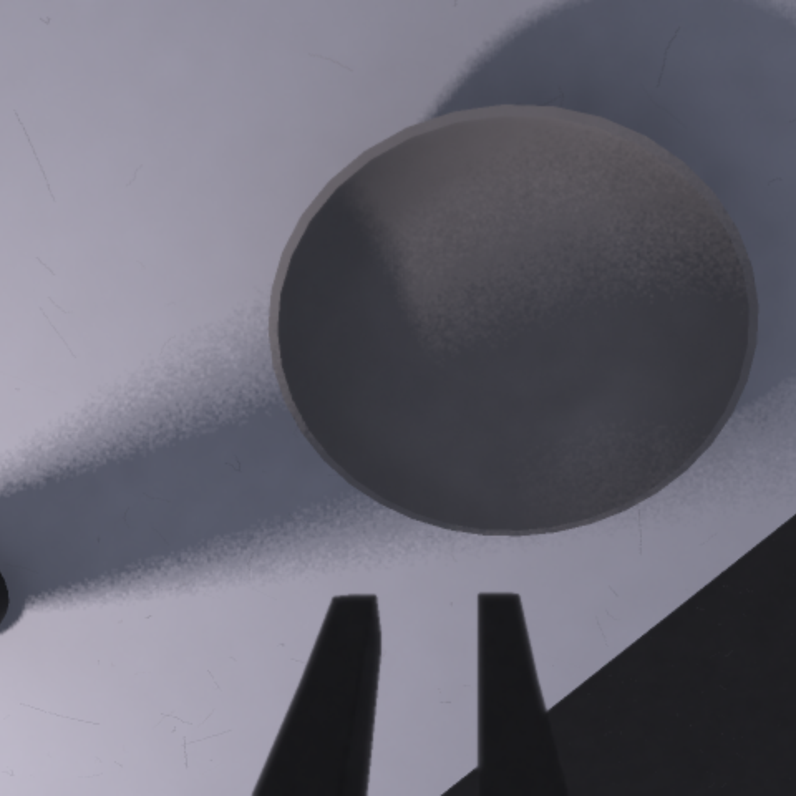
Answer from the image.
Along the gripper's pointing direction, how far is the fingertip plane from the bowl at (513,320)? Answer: Looks like 0.183 m.
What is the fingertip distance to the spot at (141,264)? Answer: roughly 0.223 m
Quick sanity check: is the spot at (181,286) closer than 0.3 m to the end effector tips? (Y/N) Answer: Y
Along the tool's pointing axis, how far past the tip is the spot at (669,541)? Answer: The spot at (669,541): 0.185 m.
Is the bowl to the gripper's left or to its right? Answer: The bowl? right.
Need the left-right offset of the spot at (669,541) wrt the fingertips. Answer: About 0.095 m right, I think.
